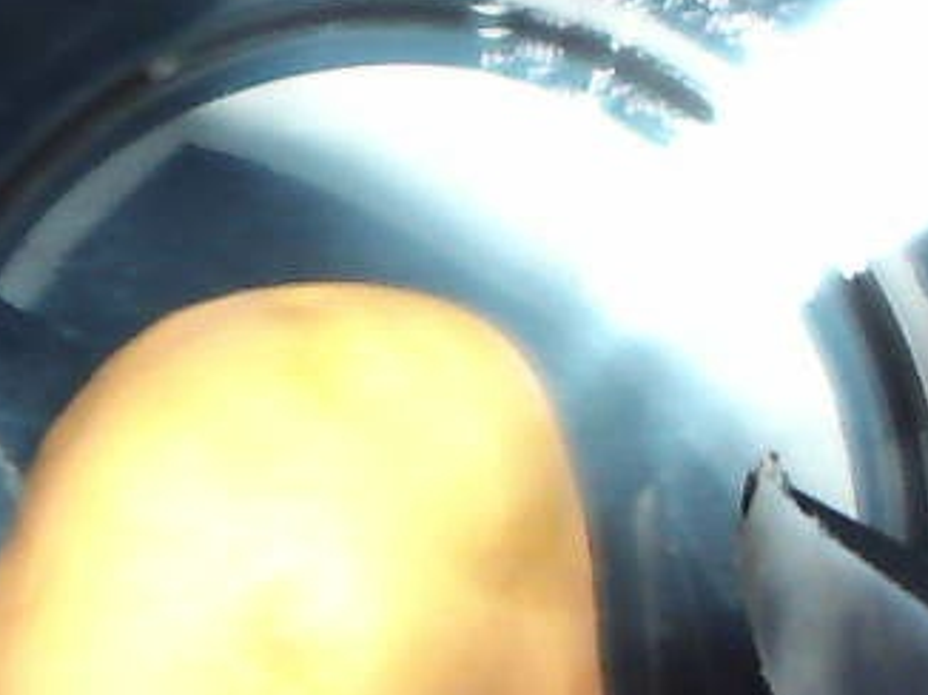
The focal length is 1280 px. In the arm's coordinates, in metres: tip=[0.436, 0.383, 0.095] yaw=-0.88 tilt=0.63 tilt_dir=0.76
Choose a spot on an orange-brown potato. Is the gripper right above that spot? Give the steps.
Orange-brown potato: at (274, 633)
Where the gripper would land: (294, 506)
Offset right in the picture ≈ 0.000 m
Offset up in the picture ≈ -0.012 m
Picture right, in the arm's axes = (cos(yaw), sin(yaw)) = (cos(-0.88), sin(-0.88)) = (0.637, -0.771)
Picture up, in the arm's axes = (-sin(yaw), cos(yaw)) = (0.771, 0.637)
Move = offset right × picture right + offset up × picture up = 0.000 × (0.637, -0.771) + (-0.012) × (0.771, 0.637) = (-0.009, -0.008) m
Target = tip + move = (0.436, 0.383) + (-0.009, -0.008) = (0.427, 0.375) m
Distance to move = √((-0.009)² + (-0.008)²) = 0.012 m
Lined up (within 0.02 m)? 0.012 < 0.02, so yes
